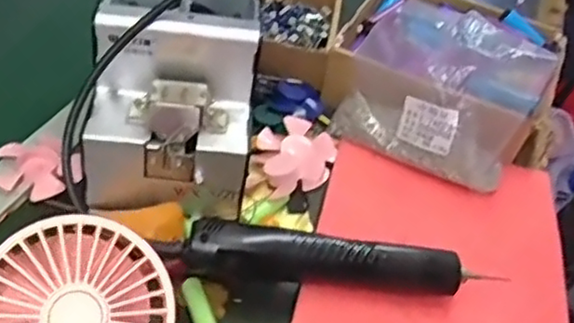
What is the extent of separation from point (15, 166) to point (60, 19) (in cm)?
47.0

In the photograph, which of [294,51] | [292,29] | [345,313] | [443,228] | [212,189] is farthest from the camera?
[292,29]

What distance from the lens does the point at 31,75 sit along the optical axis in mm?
914

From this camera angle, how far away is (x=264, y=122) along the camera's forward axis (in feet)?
2.01

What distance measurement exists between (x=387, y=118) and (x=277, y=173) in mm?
115

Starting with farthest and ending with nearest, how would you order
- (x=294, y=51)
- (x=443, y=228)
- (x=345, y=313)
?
(x=294, y=51)
(x=443, y=228)
(x=345, y=313)

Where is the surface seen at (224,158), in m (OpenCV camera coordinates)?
(-0.047, -0.002, 0.485)

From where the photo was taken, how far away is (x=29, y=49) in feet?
3.00

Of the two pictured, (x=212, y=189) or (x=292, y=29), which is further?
(x=292, y=29)

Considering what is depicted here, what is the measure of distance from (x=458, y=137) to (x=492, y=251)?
0.10m

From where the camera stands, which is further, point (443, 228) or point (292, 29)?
point (292, 29)

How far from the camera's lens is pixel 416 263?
0.47 m

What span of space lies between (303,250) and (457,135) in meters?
0.20

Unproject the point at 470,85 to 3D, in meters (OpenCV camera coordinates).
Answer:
(0.166, -0.069, 0.595)

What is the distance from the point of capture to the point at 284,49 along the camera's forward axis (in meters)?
0.66

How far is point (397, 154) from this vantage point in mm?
591

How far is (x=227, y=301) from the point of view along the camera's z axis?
1.559ft

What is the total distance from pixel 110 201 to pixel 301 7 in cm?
35.7

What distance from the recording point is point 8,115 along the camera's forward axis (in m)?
0.90

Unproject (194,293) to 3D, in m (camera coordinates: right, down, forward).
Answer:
(-0.065, 0.094, 0.461)

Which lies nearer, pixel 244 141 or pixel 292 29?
pixel 244 141

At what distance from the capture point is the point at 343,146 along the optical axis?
595mm

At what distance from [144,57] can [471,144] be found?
293 millimetres
